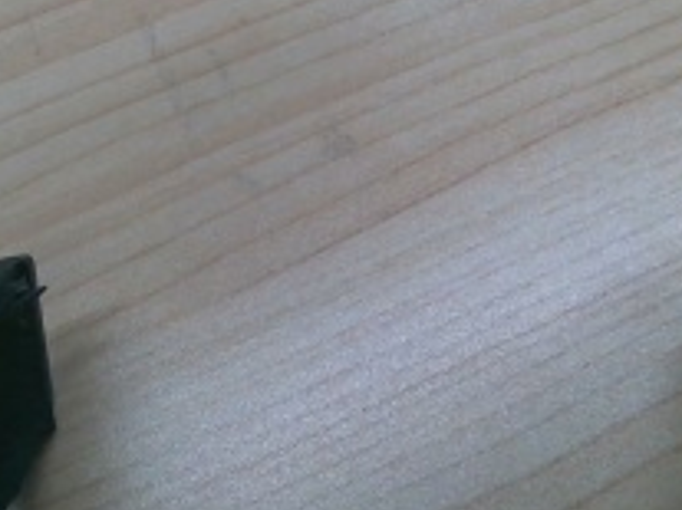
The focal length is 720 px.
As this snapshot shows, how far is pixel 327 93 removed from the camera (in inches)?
4.72

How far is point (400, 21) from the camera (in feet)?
0.416

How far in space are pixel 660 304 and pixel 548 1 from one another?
5.9cm

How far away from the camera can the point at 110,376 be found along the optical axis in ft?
0.326

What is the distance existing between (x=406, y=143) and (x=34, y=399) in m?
0.067

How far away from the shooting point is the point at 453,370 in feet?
0.329

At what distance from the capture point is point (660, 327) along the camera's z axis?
0.339ft

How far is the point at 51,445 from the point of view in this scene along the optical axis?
0.312 feet

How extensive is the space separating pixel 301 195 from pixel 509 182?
0.033 metres

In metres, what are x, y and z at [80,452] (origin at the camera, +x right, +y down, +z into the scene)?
(-0.035, 0.026, 0.095)

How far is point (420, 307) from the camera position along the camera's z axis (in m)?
0.104

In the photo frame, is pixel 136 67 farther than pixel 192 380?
Yes

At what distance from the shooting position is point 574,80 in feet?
0.400

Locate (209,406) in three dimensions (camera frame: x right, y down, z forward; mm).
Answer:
(-18, 21, 98)

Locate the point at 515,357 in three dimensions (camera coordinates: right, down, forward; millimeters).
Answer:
(24, 14, 101)

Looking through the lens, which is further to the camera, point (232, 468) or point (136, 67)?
point (136, 67)

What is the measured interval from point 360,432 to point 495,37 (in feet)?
0.239

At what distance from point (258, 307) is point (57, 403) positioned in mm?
31

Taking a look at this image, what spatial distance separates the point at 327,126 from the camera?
117 mm

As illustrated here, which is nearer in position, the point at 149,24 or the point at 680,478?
the point at 680,478

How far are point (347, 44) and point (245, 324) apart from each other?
54 mm
